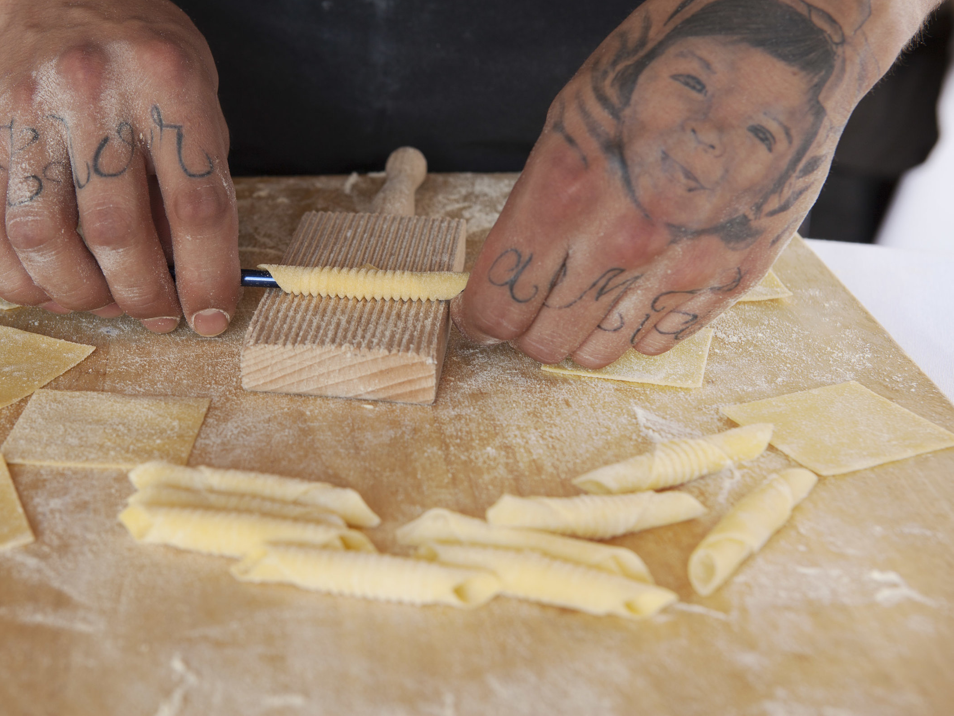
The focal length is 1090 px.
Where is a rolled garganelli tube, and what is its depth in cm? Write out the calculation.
Location: (369, 575)
Edge pixels: (236, 564), (500, 589)
Size in the image = √((500 - 236)² + (589 - 564)²) = 265 px
Physical size ≈ 6.7 cm
Depth = focal length × physical size / size in the image = 1090 × 6.7 / 265 = 27.6 cm
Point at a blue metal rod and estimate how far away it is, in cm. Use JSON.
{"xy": [243, 275], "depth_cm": 37.2}
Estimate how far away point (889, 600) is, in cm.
28.2
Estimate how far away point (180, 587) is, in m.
0.281
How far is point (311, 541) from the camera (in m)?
0.285
